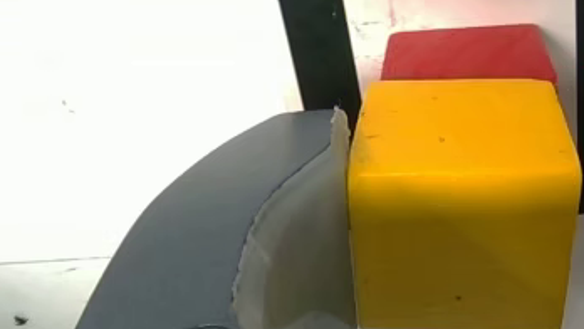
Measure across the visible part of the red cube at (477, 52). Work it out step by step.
True size ~ 4.2 cm
Opposite edges: (386, 48), (550, 56)
Size in pixels = sqrt((550 - 386)**2 + (56 - 48)**2) = 164 px
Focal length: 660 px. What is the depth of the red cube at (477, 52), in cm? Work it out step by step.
Distance = focal length * true size / size in pixels = 660 * 4.2 / 164 = 16.9 cm
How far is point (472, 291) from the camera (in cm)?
12.7
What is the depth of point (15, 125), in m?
0.22
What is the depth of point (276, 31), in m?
0.19
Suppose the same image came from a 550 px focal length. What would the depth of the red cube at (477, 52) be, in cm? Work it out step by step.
Distance = focal length * true size / size in pixels = 550 * 4.2 / 164 = 14.1 cm
